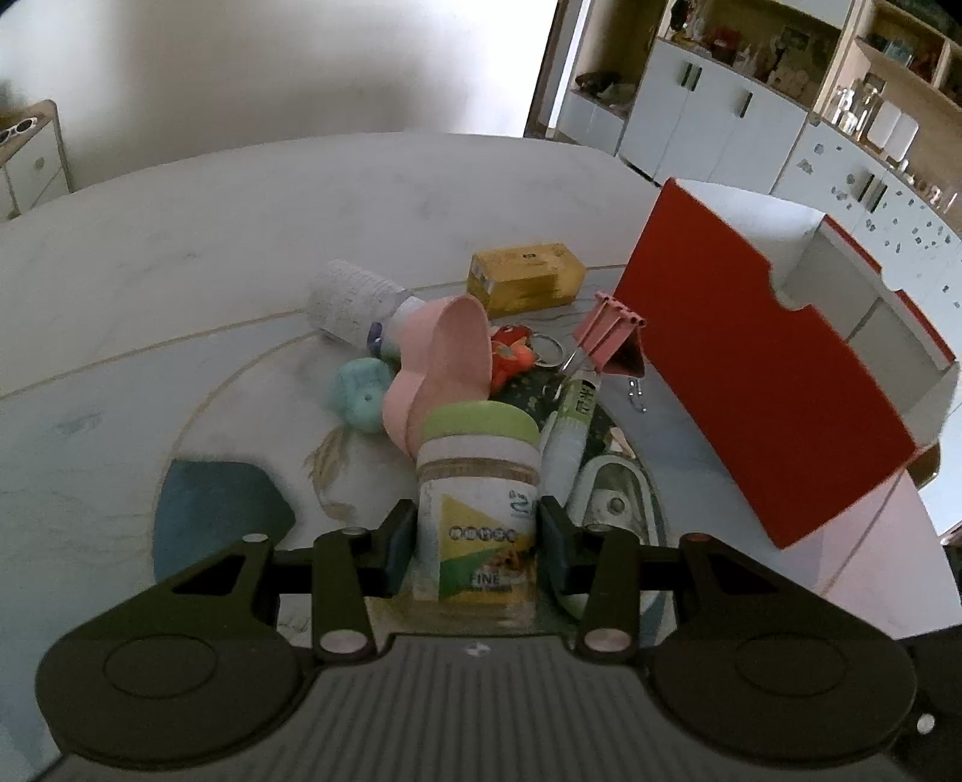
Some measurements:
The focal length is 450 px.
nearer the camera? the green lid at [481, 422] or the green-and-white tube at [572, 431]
green lid

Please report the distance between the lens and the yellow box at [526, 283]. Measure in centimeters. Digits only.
24.8

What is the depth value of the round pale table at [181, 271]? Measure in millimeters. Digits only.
231

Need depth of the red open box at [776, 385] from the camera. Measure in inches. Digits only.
7.4

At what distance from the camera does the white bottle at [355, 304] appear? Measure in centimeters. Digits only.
19.5

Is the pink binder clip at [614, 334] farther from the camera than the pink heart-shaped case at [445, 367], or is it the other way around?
pink binder clip

